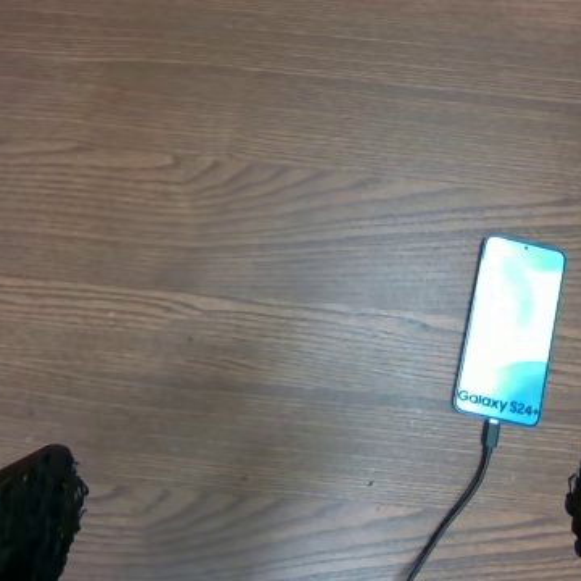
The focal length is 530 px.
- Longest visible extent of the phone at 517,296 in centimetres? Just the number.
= 15.6
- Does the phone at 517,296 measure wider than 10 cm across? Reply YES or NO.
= NO
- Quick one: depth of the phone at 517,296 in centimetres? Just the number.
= 45.7
